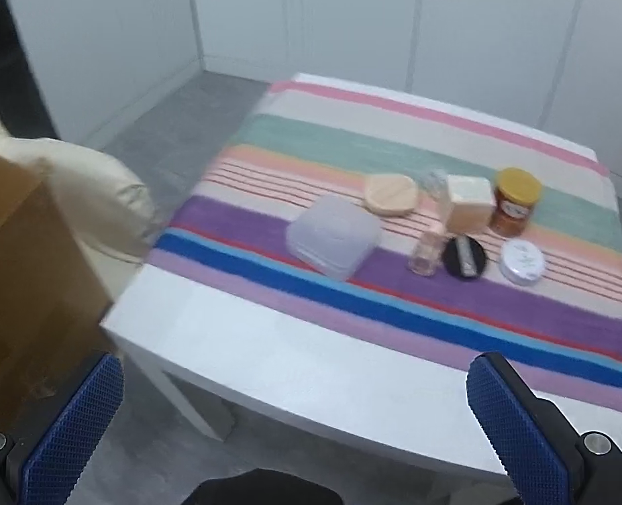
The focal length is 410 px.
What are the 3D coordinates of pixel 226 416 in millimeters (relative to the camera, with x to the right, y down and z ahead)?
(-149, 296, 690)

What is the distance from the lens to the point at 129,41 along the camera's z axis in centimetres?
122.0

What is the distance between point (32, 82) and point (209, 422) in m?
1.072

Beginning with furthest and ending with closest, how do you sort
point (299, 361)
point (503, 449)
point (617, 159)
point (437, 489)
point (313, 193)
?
point (617, 159) > point (437, 489) > point (313, 193) > point (299, 361) > point (503, 449)

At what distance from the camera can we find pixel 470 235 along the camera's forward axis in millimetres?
459

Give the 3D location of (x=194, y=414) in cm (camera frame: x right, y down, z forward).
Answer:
(-17.6, 25.0, 58.3)

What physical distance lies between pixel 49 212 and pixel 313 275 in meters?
0.261

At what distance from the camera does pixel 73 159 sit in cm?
44.2

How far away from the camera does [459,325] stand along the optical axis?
1.269 ft

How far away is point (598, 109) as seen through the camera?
101.3 centimetres

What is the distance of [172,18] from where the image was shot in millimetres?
1352

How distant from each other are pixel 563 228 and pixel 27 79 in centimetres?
133.4

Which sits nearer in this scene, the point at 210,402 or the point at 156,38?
the point at 210,402

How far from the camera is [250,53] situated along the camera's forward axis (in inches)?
58.78

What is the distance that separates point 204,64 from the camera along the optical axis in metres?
1.638

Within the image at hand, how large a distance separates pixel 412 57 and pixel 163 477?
4.461 ft

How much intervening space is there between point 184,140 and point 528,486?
1.422 m

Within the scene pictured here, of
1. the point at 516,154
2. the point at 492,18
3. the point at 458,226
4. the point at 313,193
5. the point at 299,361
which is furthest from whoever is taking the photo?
the point at 492,18

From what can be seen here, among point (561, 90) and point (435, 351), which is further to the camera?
point (561, 90)

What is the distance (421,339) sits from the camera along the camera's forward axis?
0.379 meters

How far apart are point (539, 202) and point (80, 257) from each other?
1.795 feet

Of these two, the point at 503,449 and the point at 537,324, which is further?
the point at 537,324

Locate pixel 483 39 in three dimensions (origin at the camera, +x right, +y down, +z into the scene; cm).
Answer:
(53.5, -64.2, 106.0)
